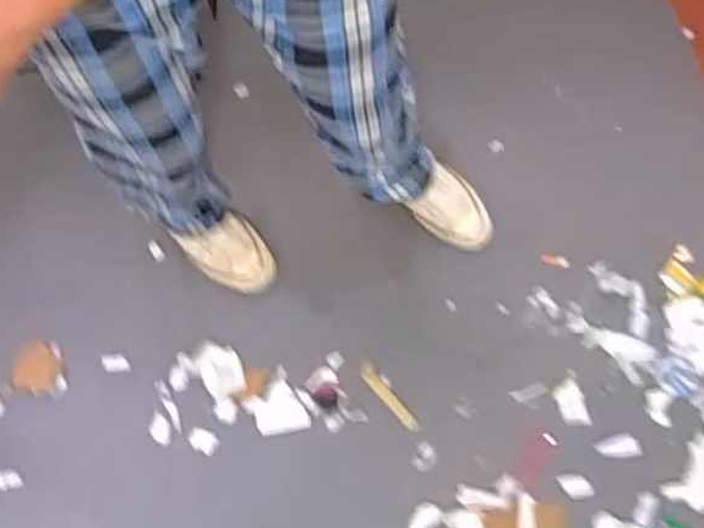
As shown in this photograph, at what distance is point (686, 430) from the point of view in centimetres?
124.3

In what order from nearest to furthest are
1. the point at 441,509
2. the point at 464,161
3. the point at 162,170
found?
1. the point at 162,170
2. the point at 441,509
3. the point at 464,161

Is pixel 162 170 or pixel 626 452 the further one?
pixel 626 452

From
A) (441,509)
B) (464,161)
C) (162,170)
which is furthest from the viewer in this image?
(464,161)

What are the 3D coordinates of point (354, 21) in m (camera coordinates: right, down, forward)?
(0.002, -0.218, 0.643)

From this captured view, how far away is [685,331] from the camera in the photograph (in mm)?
1261

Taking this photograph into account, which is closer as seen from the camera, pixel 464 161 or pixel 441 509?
pixel 441 509

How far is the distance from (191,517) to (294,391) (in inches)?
9.61

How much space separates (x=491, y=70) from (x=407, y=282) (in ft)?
1.44

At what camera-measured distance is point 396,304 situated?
128.6 cm

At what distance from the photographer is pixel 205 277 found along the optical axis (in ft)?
4.28

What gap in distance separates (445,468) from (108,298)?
624 millimetres

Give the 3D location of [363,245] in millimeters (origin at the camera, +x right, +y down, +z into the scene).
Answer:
(20, -37, 1319)

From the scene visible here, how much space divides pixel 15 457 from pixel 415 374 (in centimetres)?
65.3

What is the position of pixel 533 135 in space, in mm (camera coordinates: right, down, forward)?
(333, -239, 1344)

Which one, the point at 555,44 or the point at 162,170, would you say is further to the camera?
the point at 555,44

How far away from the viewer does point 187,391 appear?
1.24 m

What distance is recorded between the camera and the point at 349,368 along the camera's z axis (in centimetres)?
126.0

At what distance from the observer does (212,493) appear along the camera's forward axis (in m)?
1.23

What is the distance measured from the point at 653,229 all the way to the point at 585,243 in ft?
0.39

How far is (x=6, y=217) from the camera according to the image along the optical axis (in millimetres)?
1295

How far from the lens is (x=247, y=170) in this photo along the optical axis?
1.34 metres

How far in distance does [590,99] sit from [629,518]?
70.5cm
